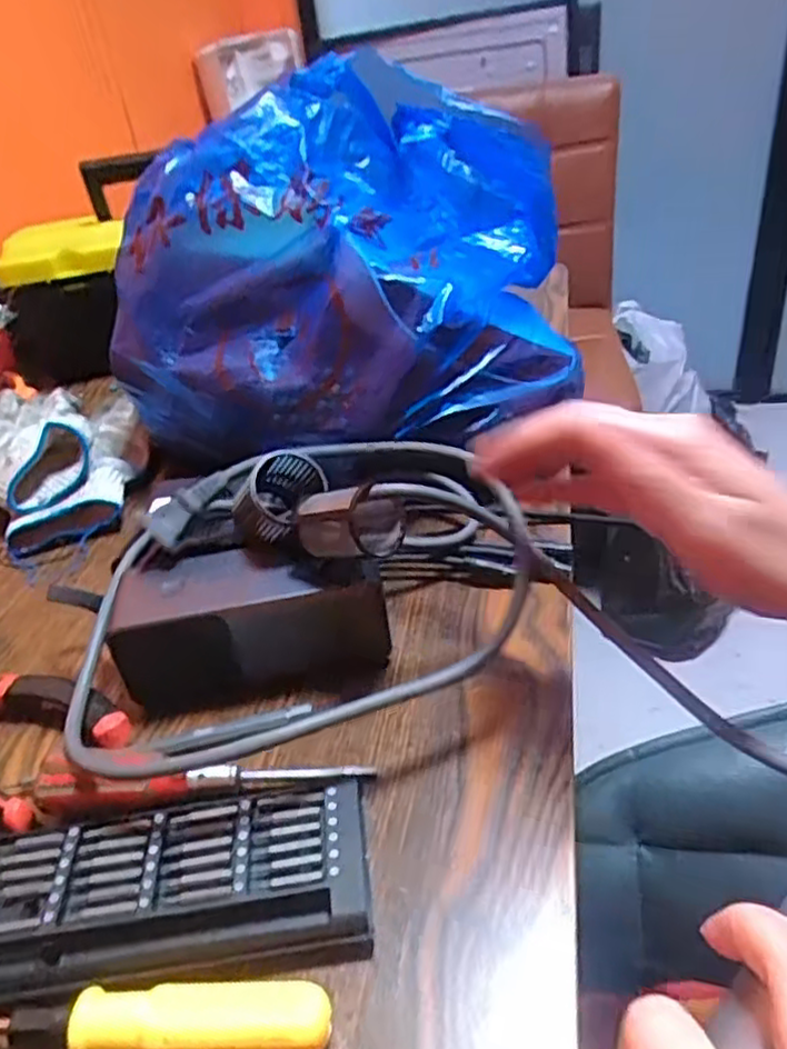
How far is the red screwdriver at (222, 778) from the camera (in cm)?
31.7
